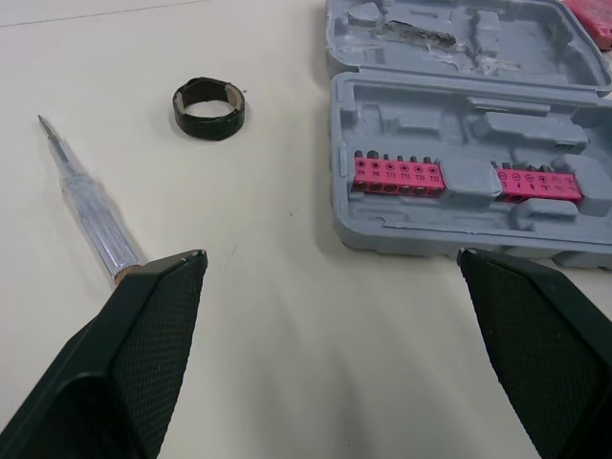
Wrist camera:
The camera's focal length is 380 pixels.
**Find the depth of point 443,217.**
Depth: 7.8 inches.

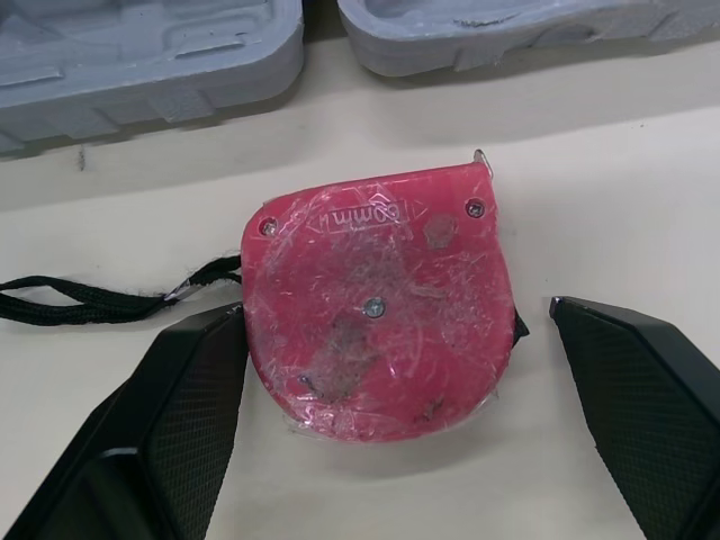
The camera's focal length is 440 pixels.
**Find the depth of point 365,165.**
Depth: 4.5 inches.

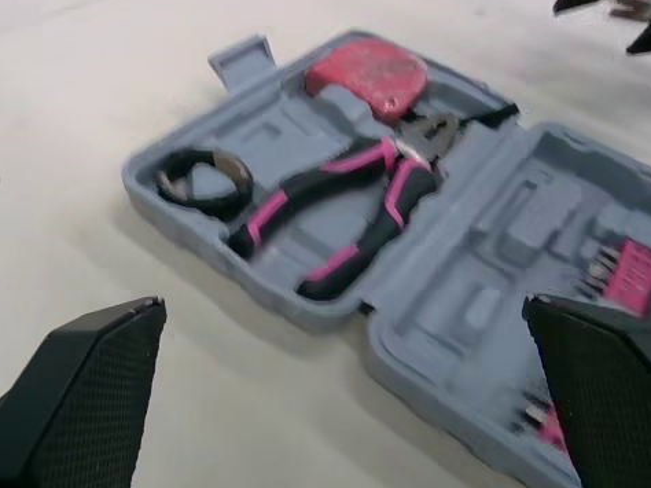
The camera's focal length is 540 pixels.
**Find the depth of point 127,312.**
Depth: 3.3 inches.

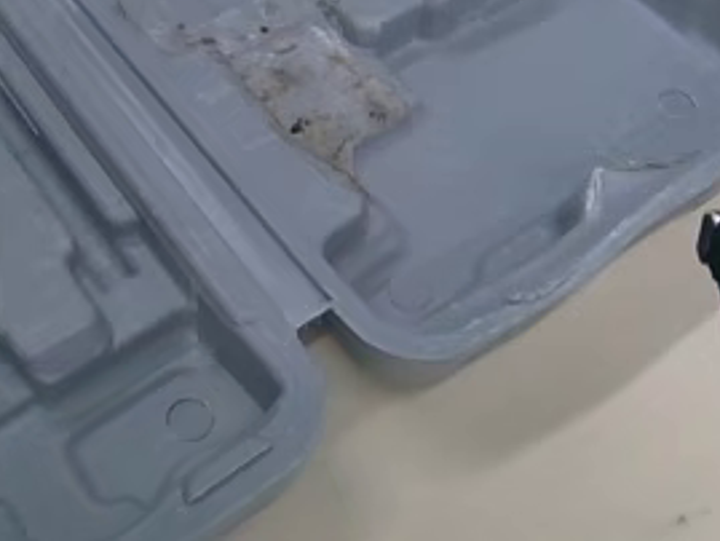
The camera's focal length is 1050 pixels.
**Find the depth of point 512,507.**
Depth: 7.4 inches.

